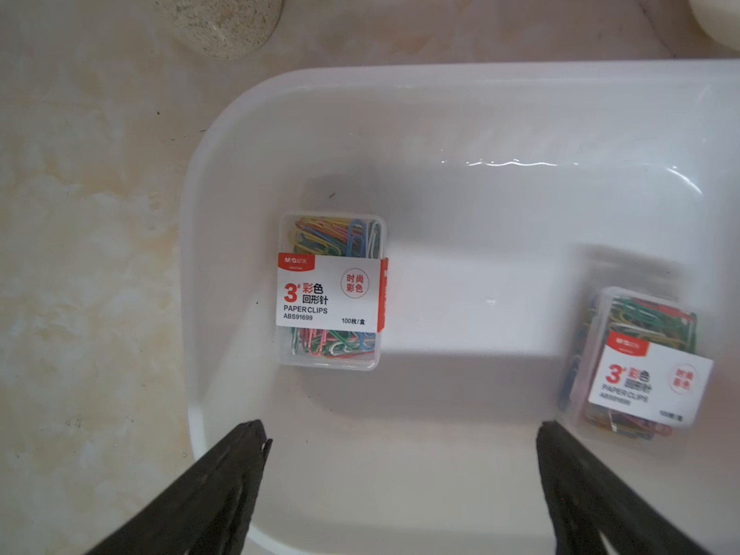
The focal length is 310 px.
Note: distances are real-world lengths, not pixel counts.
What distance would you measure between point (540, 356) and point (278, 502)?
0.447 ft

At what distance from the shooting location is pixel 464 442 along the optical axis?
0.555 feet

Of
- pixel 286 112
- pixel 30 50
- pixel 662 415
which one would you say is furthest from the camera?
pixel 30 50

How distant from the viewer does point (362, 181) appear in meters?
0.158

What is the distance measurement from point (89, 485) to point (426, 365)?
0.718 ft

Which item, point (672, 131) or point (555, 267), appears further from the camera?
point (555, 267)

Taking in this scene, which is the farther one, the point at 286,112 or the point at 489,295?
the point at 489,295

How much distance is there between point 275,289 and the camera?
14.8 centimetres

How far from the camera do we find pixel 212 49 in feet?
0.509

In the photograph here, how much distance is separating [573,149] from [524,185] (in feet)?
0.081

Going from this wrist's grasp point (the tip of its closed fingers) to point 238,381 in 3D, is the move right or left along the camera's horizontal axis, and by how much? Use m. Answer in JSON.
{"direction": "left", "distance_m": 0.060}

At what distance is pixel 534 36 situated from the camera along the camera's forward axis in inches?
5.62

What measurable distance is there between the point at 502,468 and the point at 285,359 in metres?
0.131

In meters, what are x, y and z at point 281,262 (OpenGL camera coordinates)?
(-0.039, 0.007, -0.143)

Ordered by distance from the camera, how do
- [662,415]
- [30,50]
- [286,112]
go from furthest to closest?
1. [30,50]
2. [662,415]
3. [286,112]

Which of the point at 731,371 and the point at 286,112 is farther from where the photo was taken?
the point at 731,371

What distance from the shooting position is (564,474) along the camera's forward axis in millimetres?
78

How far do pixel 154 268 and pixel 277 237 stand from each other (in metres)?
0.086

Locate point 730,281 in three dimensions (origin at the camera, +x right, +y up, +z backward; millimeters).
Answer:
(181, -2, -142)

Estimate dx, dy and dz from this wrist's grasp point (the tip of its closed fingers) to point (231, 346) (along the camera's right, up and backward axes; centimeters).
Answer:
(-6.2, 2.2, -3.1)

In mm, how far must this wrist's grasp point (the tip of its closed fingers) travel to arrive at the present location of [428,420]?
81

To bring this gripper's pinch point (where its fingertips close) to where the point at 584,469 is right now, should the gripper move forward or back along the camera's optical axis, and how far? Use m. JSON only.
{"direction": "back", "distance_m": 0.026}

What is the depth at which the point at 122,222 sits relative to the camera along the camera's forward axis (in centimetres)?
18.3

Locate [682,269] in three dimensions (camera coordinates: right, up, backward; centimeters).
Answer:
(15.7, 0.4, -14.3)

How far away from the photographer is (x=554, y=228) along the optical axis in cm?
14.9

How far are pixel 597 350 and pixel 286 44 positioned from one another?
0.678 ft

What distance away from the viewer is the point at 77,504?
210 millimetres
